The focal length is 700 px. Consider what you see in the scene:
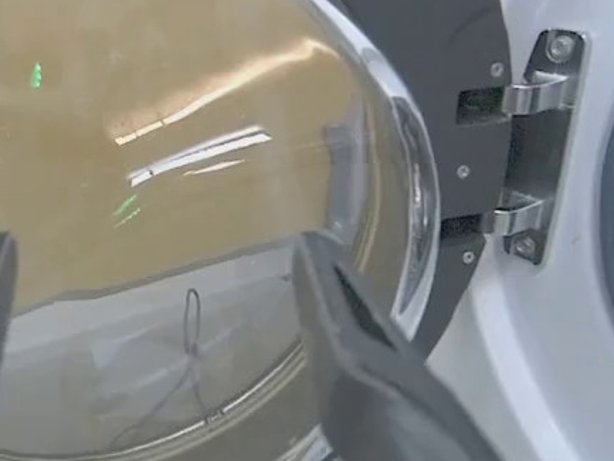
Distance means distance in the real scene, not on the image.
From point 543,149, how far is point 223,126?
0.225 m

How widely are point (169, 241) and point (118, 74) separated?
0.244ft

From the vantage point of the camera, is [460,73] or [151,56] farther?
[460,73]

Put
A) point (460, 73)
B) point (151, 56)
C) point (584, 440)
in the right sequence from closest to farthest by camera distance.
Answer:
point (151, 56), point (460, 73), point (584, 440)

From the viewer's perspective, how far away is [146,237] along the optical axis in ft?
0.963

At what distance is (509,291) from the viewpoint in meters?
0.493

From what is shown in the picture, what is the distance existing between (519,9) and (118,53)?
25.4cm

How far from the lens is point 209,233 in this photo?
0.305 meters

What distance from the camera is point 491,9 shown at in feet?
1.254

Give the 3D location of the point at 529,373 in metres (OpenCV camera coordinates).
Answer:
(0.140, 0.093, 0.499)

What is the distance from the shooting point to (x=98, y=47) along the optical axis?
0.270 metres

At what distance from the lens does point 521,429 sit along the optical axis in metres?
0.495

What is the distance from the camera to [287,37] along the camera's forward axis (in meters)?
0.300

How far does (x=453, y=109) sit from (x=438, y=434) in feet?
1.103

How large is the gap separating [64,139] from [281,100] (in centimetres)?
9.5

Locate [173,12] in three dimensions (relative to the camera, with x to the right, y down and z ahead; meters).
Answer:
(-0.054, -0.089, 0.279)

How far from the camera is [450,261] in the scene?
43.8cm

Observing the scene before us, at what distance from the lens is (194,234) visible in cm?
30.2

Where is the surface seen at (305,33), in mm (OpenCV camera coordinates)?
(-1, -84, 302)

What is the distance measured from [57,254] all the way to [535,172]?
295mm

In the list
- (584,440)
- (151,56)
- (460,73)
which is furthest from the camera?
(584,440)
